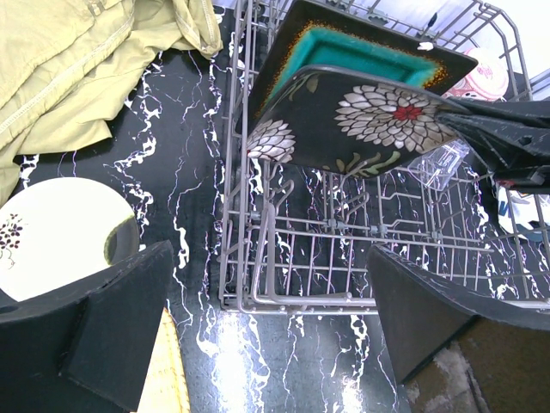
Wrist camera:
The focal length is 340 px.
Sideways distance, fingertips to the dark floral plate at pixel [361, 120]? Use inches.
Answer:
Right: 3.4 in
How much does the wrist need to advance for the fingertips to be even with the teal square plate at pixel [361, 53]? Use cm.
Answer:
25.5 cm
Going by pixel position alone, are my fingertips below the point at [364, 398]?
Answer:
No
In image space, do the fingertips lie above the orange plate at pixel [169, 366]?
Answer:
Yes
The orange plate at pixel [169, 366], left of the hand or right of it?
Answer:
Left
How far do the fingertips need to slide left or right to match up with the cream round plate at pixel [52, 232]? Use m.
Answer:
Left: 0.257 m
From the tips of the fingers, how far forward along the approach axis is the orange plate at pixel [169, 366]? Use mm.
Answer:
26 mm
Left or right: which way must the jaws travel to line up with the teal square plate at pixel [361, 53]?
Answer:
Right
